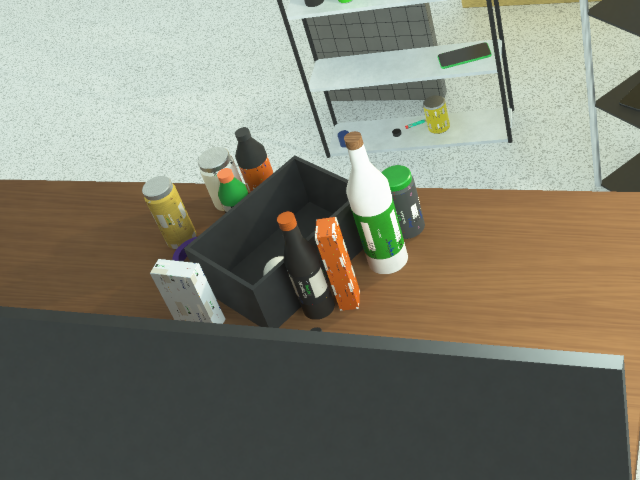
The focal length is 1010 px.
Q1. What's the depth of the jar at x=405, y=200 in this frame?
A1. 1.85 meters

Q2. what's the real distance the box at x=186, y=291 to the bottle at x=374, y=211
A2. 0.37 meters

Q3. Say the depth of the box at x=186, y=291.
A3. 1.81 meters

Q4. Between the jar at x=405, y=200 and the surface at x=575, y=207, what's the distance?
A4. 0.32 meters

Q5. The bottle at x=374, y=211 — depth?
A5. 1.77 meters

Q6. Figure out whether the surface at x=195, y=294 or the surface at x=381, y=355 is nearer the camera.
A6. The surface at x=381, y=355

Q7. Tell me the distance from the viewpoint to the surface at x=273, y=299.
A7. 1.81 meters

